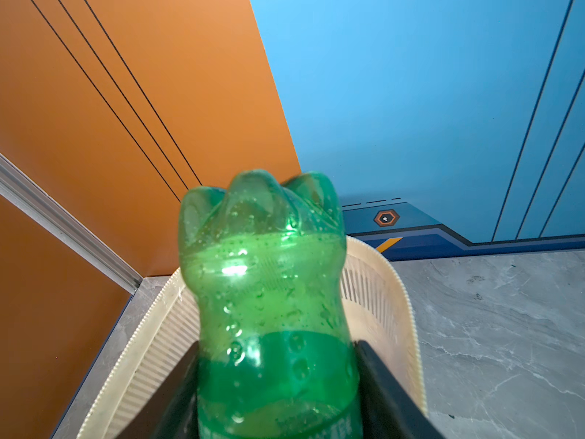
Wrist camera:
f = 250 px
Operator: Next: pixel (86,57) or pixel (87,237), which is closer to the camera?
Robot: Pixel (86,57).
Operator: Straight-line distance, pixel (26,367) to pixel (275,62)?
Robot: About 771 mm.
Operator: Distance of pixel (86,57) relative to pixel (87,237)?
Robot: About 471 mm.
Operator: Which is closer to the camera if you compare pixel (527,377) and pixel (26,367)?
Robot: Pixel (527,377).
